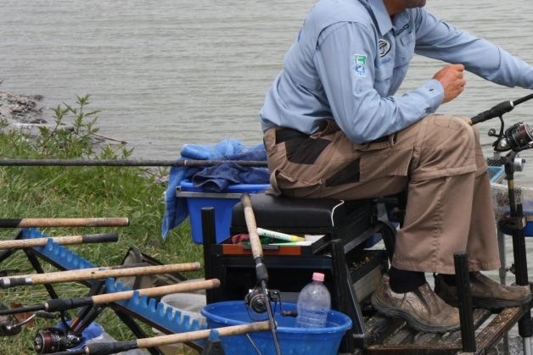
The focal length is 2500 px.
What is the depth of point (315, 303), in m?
6.918
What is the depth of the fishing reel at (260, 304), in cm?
650.0
